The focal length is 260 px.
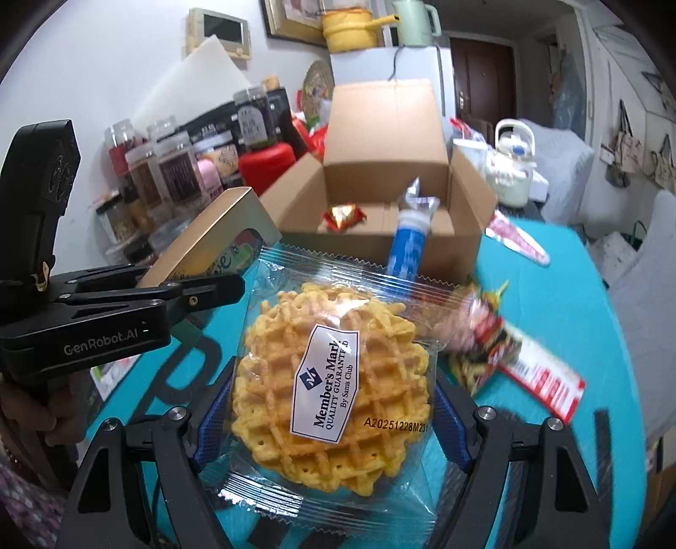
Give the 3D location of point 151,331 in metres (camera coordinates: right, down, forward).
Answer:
(-0.069, 0.016, 0.081)

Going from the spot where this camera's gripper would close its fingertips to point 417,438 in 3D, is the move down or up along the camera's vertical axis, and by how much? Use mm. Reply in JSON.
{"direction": "down", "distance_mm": 18}

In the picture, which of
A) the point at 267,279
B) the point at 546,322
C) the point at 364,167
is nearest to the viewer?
the point at 267,279

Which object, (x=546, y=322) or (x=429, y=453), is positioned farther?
(x=546, y=322)

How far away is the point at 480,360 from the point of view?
18.7 cm

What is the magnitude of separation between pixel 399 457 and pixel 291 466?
3.7 centimetres

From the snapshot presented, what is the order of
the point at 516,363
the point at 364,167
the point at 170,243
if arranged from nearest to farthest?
the point at 516,363
the point at 170,243
the point at 364,167

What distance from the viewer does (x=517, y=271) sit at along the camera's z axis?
0.976ft

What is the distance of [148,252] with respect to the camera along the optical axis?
317 mm

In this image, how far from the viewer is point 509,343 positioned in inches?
7.30

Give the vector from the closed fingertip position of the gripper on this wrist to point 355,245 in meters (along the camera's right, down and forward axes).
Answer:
(0.024, -0.082, 0.143)

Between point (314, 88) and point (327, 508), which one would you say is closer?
point (327, 508)

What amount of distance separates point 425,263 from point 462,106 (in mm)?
3859

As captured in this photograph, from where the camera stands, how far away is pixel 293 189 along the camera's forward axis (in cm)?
35.0

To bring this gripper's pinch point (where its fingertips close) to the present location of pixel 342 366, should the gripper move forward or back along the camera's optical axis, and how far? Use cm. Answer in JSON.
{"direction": "back", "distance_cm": 4.4}

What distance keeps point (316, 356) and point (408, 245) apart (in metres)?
0.158

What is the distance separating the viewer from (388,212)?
0.444m

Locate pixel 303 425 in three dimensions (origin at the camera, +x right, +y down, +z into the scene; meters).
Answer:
(-0.010, 0.046, 0.079)

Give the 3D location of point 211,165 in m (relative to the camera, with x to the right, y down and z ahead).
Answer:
(-0.223, -0.227, 0.404)

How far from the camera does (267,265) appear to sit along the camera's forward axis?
0.128m

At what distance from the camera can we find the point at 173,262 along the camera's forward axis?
12.7cm

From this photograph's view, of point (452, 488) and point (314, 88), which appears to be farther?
point (314, 88)

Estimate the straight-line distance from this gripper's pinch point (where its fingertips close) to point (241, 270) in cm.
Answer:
8.0

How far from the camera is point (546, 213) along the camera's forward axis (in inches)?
18.50

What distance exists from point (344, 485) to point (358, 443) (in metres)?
0.017

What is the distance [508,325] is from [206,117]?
1.969 ft

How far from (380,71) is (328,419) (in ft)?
3.824
